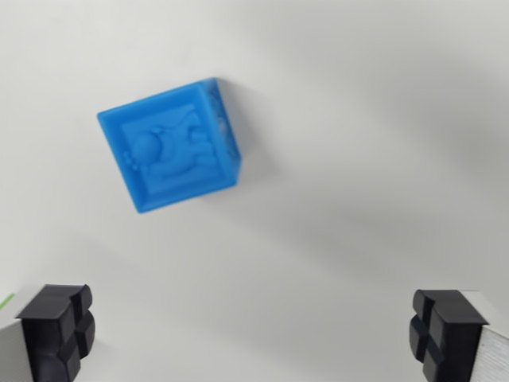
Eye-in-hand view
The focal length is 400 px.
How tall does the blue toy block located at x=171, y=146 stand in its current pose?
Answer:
approx. 0.052 m
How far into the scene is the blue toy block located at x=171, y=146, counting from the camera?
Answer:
approx. 0.202 m
